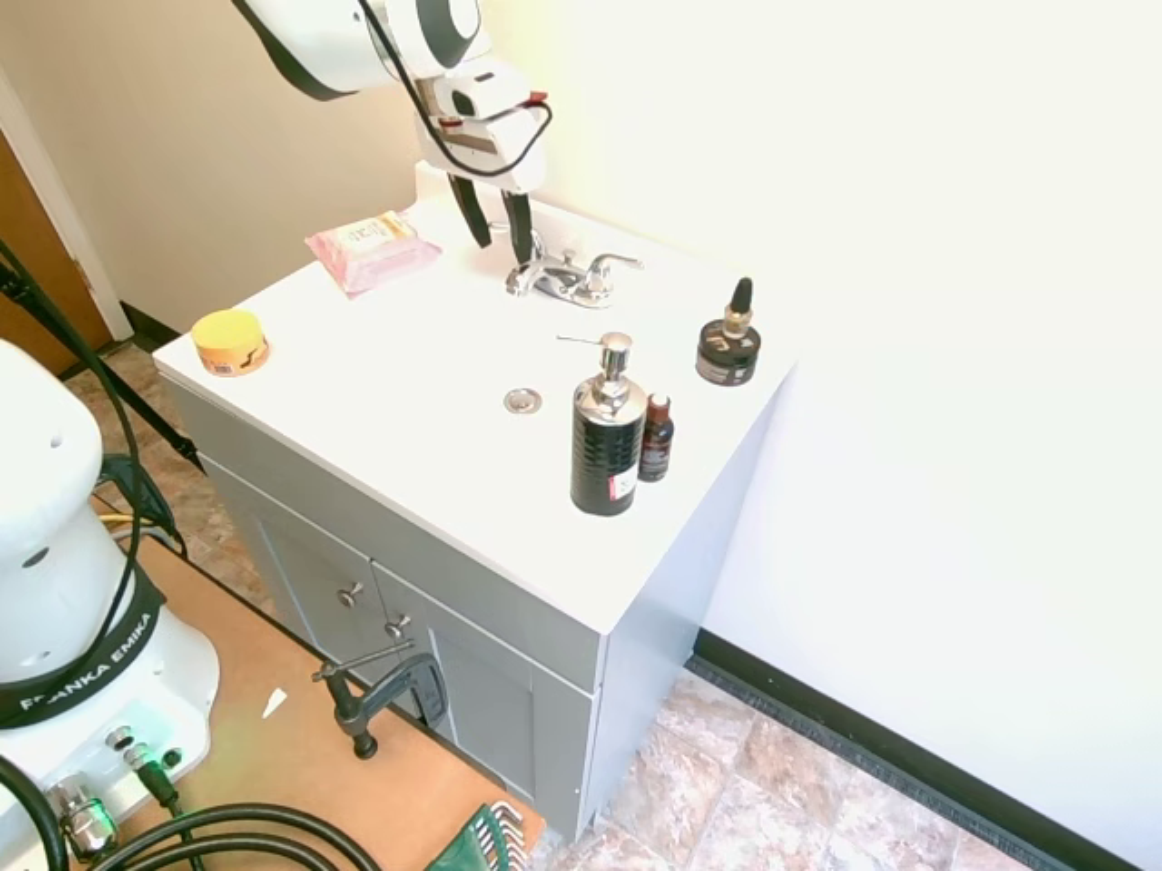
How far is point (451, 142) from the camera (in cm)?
79.2
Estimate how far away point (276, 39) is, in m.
0.605
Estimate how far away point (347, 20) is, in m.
0.600
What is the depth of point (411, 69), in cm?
63.2
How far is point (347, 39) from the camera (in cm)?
60.7
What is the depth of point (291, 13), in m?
0.596
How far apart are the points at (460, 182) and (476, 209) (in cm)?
4.0
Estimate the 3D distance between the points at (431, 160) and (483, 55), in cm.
16.8
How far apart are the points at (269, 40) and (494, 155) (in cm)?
22.4
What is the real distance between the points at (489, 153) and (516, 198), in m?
0.057
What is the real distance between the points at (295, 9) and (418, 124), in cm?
23.2
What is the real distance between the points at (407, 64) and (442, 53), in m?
0.033
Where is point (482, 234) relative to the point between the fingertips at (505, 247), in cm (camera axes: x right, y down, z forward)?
-3.1, -2.0, 1.8
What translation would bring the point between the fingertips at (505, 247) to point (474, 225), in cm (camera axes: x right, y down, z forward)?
-3.9, -2.8, 0.6
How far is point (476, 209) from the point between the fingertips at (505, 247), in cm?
5.8
